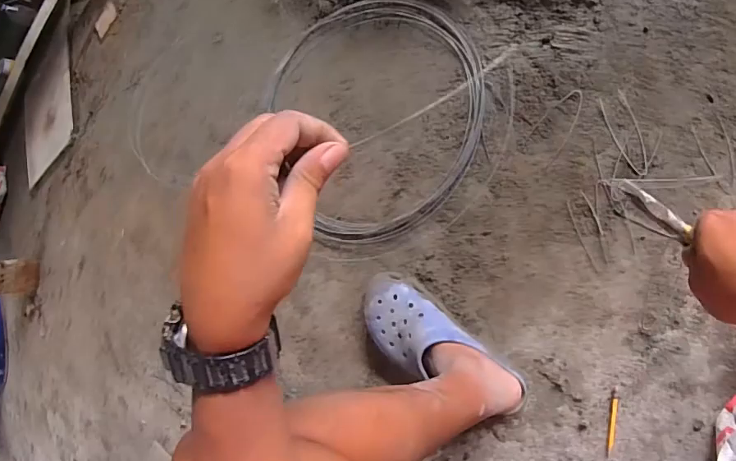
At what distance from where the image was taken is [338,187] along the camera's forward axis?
2.824 ft

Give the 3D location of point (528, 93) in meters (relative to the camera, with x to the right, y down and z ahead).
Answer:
(0.235, -0.214, 0.723)

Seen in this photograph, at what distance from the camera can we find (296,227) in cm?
28.1

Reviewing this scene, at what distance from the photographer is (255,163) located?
26.5 centimetres

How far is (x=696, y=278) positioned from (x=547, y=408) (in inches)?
18.81

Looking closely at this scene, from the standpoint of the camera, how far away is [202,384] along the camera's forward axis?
0.276 m

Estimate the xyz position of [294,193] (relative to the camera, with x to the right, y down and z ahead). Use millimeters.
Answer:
(-43, -22, 293)

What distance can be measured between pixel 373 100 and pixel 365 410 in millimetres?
536

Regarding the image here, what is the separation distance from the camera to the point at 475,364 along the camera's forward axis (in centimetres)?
67.3

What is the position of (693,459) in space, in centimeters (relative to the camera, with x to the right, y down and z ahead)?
(49.2, 34.7, 59.6)

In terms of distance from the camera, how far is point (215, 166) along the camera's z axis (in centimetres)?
27.2

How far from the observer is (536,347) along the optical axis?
28.13 inches

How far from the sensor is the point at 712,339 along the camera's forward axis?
0.604 meters

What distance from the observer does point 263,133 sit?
0.901 feet
